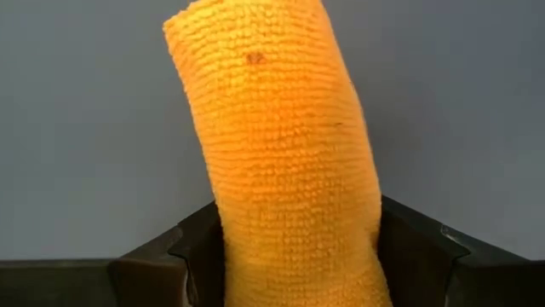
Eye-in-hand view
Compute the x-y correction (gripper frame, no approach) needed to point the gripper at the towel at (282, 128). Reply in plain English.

Jog 0.3 inches to the left and 1.5 inches up.

